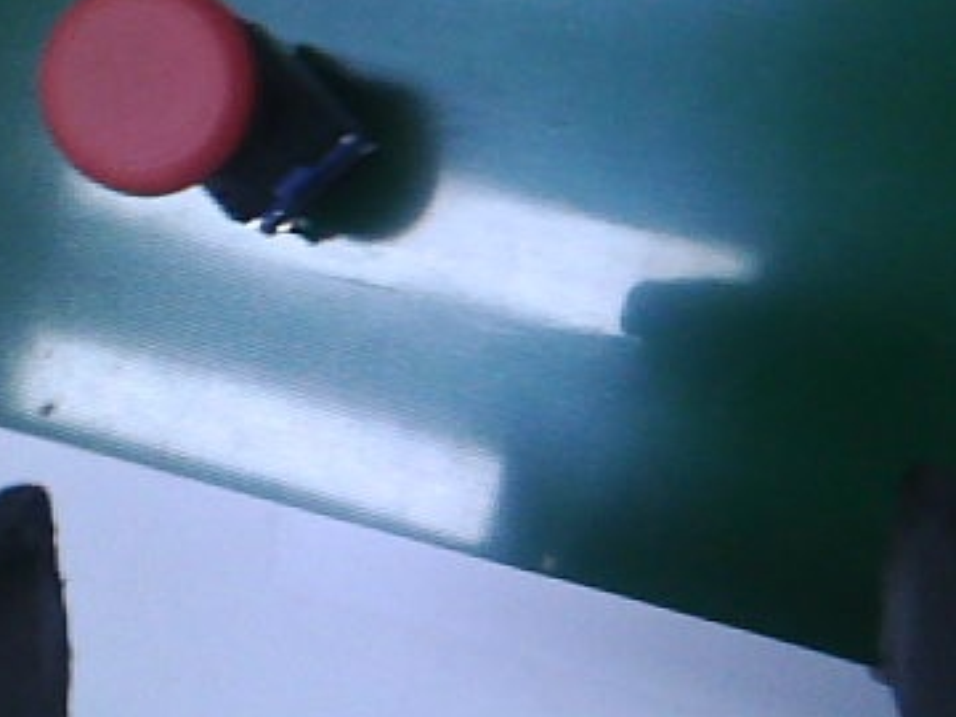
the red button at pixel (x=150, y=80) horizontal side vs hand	left
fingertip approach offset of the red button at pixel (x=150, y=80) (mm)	113
